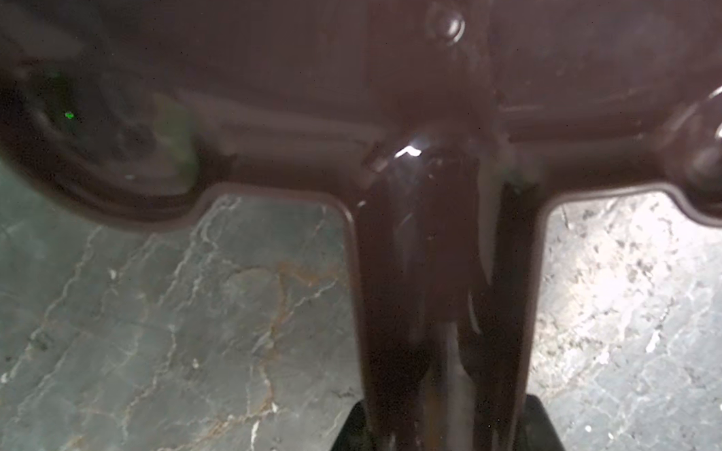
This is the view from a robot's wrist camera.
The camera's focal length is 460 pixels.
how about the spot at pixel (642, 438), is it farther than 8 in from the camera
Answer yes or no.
no
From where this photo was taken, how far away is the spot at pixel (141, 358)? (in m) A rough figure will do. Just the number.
0.13
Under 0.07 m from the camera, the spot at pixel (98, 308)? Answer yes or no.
no
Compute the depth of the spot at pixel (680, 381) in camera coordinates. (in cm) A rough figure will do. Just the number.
10
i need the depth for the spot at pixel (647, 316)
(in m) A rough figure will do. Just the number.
0.10
